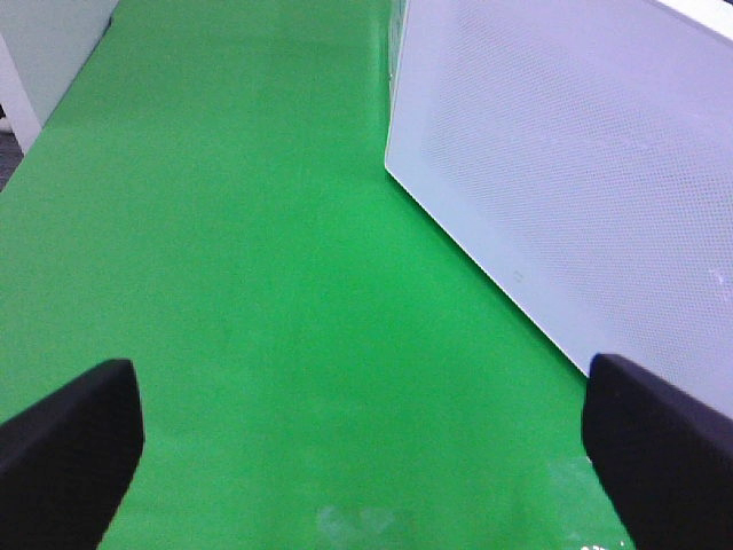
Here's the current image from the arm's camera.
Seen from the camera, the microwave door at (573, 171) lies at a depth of 345 mm.
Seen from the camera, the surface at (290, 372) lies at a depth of 397 mm.
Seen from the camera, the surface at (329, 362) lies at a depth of 405 mm.
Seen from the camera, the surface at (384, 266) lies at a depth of 468 mm.
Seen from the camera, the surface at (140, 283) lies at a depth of 440 mm.
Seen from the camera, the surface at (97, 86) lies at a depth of 609 mm.
